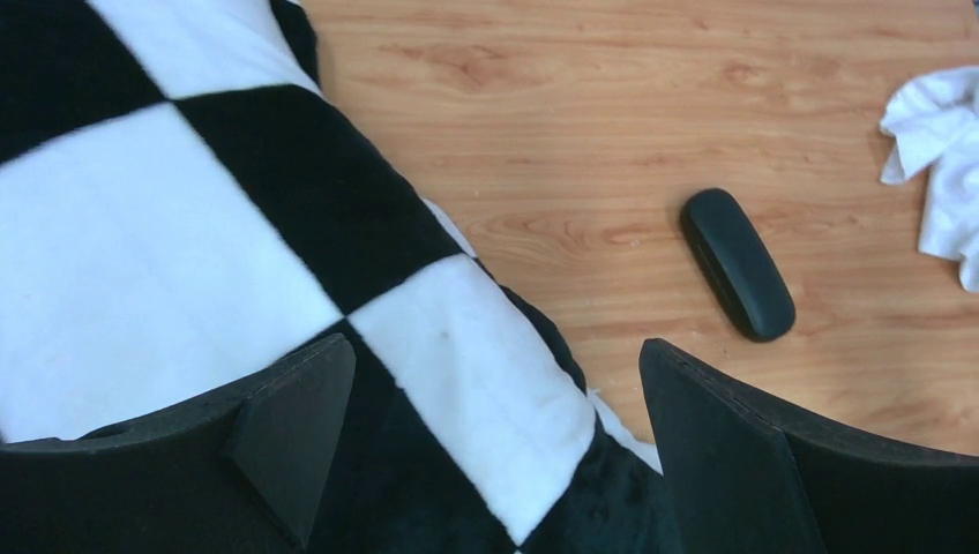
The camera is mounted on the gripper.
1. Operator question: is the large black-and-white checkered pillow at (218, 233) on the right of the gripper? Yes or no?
no
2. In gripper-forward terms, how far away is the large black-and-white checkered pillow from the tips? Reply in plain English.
9.1 cm from the fingertips.
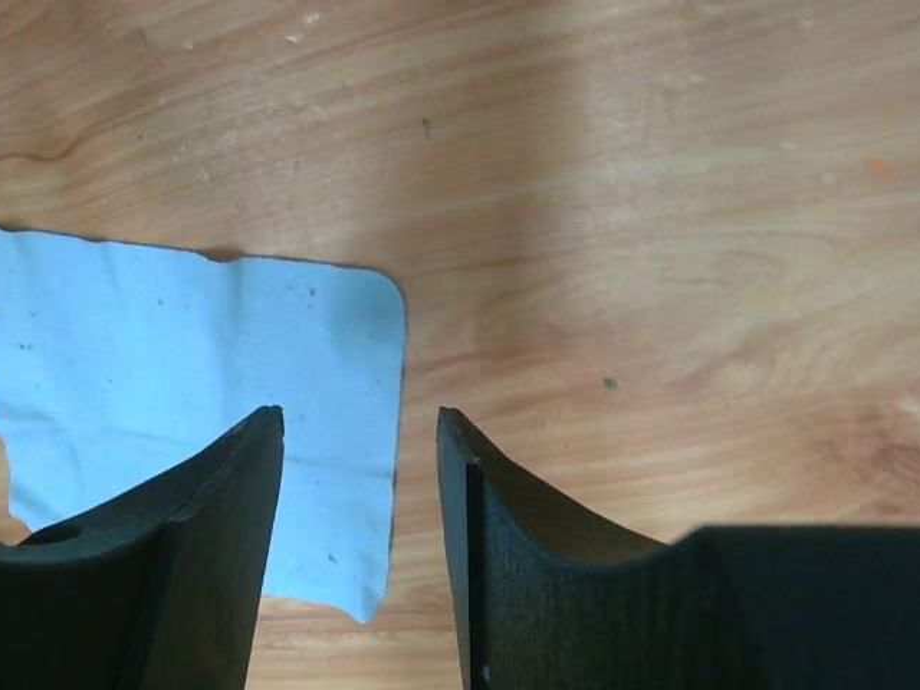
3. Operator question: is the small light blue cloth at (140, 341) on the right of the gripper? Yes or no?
no
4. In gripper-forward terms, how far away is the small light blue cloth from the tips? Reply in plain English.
3.8 cm from the fingertips.
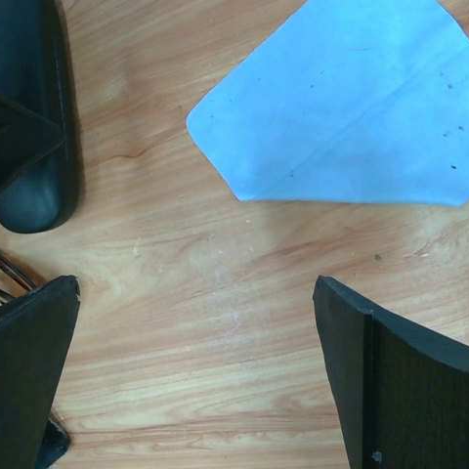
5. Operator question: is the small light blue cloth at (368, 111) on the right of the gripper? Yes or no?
yes
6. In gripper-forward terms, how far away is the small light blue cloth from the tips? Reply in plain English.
11.0 cm from the fingertips.
